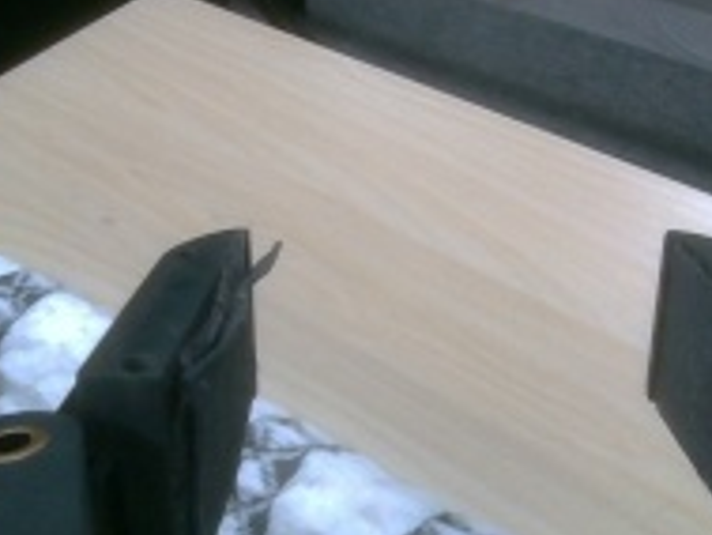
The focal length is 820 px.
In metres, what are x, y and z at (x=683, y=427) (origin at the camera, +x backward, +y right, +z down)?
(-0.096, 0.038, 0.019)

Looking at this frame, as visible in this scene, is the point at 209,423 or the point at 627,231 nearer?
the point at 209,423

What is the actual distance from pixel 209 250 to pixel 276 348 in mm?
313

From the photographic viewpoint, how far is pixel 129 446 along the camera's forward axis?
7.1 cm

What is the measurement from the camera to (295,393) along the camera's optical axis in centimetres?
38.6

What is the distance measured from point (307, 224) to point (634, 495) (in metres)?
0.222

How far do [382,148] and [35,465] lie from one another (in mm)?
446

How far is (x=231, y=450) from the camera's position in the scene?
8.9 cm

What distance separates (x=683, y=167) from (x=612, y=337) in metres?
1.077

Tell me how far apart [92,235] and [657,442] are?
31.7cm

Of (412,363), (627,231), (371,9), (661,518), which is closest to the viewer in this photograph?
(661,518)

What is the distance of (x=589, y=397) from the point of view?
1.212ft

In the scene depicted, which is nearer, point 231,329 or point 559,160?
point 231,329

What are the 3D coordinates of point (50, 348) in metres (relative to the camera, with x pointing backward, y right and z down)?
(-0.164, -0.060, 0.016)

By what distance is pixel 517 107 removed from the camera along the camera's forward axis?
1503 mm

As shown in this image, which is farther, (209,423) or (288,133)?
(288,133)

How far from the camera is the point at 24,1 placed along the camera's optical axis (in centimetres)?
130.3

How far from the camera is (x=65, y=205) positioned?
488mm

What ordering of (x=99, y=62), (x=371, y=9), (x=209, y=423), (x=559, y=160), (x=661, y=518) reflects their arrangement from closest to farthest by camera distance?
(x=209, y=423) → (x=661, y=518) → (x=559, y=160) → (x=99, y=62) → (x=371, y=9)

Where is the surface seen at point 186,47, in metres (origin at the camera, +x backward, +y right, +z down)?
(-0.595, -0.123, -0.161)

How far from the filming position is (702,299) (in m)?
0.090

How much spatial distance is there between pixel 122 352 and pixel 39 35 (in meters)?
1.434

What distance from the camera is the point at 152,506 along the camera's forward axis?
7.3cm
